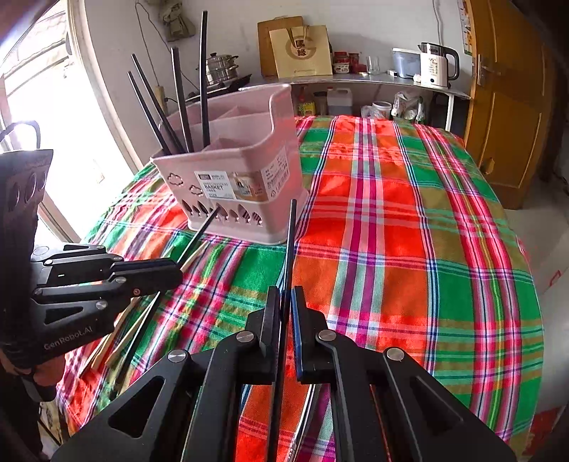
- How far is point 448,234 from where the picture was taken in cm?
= 18.8
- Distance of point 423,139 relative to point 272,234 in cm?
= 36.3
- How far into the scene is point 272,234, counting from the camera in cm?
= 22.6
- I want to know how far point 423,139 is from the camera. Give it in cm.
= 33.5
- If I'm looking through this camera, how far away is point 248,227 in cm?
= 23.1
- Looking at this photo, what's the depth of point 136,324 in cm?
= 18.8
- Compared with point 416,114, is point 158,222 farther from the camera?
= no
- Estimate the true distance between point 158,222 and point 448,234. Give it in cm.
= 38.7
